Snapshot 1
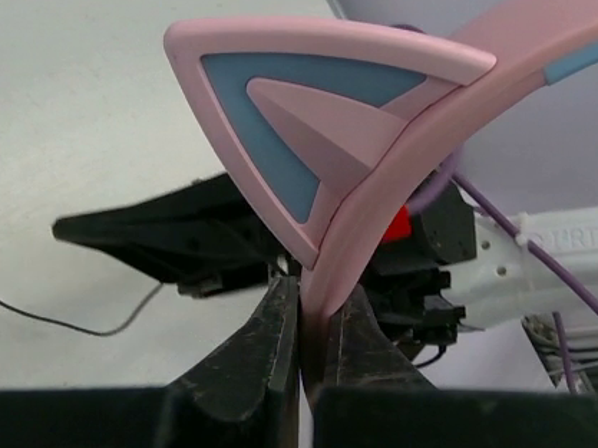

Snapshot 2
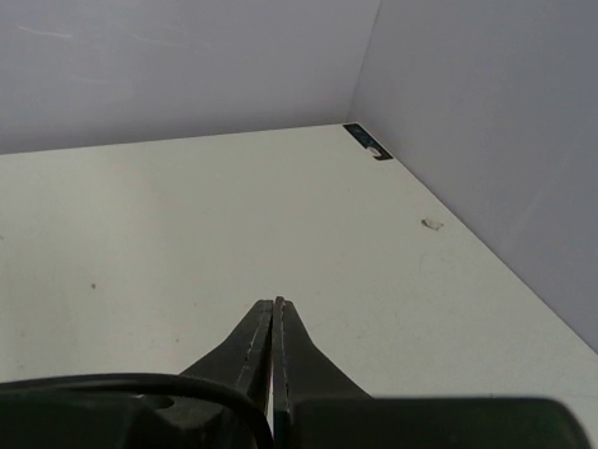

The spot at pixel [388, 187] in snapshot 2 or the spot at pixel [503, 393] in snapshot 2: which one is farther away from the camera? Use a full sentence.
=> As for the spot at pixel [388, 187] in snapshot 2 and the spot at pixel [503, 393] in snapshot 2, the farther away is the spot at pixel [388, 187] in snapshot 2.
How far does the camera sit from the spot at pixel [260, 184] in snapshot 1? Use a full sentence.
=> The spot at pixel [260, 184] in snapshot 1 sits 4.1 inches from the camera.
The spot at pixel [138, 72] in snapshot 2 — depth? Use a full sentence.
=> As far as I can tell, the spot at pixel [138, 72] in snapshot 2 is 26.3 inches from the camera.
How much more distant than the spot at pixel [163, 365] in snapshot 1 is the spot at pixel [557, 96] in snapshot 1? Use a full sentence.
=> The spot at pixel [557, 96] in snapshot 1 sits deeper in the scene than the spot at pixel [163, 365] in snapshot 1, by 7.5 inches.
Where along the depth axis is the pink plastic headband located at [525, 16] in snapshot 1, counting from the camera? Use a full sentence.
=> The camera is separated from the pink plastic headband located at [525, 16] in snapshot 1 by 3.6 inches.
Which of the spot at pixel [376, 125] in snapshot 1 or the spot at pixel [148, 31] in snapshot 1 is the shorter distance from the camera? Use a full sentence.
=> Of the spot at pixel [148, 31] in snapshot 1 and the spot at pixel [376, 125] in snapshot 1, the one nearer the lens is the spot at pixel [376, 125] in snapshot 1.
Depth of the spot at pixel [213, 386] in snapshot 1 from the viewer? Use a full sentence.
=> The z-distance from the camera to the spot at pixel [213, 386] in snapshot 1 is 3.1 inches.
